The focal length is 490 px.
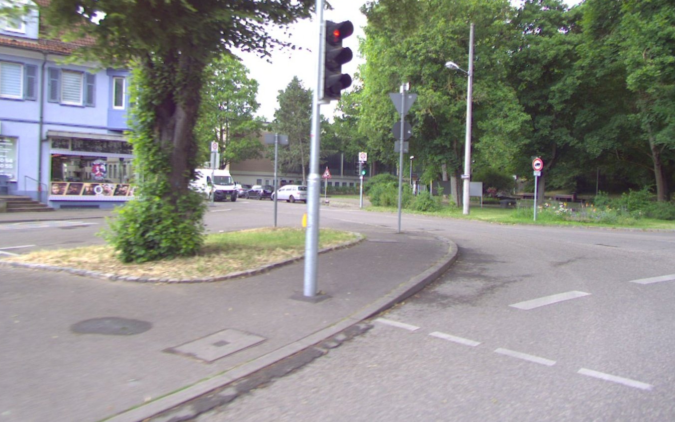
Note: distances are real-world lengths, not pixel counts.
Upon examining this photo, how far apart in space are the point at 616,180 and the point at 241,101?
147ft

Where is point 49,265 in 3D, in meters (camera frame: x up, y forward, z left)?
(-0.86, 7.69, 4.66)

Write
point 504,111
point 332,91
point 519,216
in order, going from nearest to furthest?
point 332,91
point 519,216
point 504,111

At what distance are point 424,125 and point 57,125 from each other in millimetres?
22867

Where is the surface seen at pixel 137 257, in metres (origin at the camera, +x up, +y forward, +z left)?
(-0.73, 7.88, 3.28)

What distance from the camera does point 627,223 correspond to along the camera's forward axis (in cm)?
2299

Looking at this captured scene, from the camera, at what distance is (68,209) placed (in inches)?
881

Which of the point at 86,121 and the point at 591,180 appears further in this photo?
the point at 591,180

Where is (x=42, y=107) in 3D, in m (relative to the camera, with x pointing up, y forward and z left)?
(4.69, 22.19, 13.99)

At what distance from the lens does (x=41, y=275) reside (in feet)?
23.0

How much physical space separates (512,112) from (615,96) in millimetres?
9812

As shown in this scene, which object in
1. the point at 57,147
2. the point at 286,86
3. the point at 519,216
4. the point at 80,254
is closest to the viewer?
the point at 80,254

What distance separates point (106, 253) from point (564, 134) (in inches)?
1255

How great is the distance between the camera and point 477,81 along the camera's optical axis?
30509mm

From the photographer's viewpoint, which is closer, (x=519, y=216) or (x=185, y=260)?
(x=185, y=260)

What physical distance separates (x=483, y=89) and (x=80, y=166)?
26.1 meters

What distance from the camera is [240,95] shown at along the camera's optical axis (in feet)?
197

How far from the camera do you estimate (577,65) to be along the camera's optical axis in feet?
99.8

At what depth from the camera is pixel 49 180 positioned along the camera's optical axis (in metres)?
22.3

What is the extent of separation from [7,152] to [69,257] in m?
17.2

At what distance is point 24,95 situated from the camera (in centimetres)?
2167

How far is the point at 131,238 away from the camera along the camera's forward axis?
7724mm
